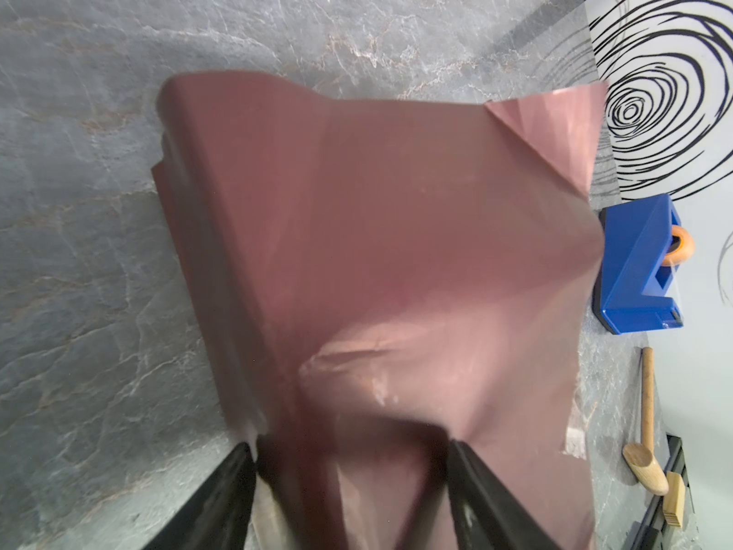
Check whether the surface at (325, 57) lies at a greater depth than the wrapping paper @ (391, 239). Write 1 for yes and 0 for no.
1

Estimate depth: the surface at (136, 367). Use cm. Leave out the unit.
11.1

depth of the surface at (637, 64)
Use cm. Leave out the unit.
52.8

